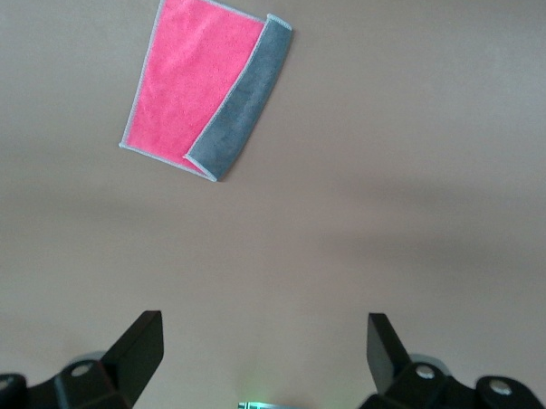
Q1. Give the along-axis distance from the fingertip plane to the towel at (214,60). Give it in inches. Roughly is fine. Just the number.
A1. 14

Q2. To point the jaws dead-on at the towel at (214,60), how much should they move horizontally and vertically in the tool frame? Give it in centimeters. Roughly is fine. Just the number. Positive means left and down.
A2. [10, -21]

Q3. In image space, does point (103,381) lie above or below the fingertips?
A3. below

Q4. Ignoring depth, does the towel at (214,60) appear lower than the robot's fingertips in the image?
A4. no

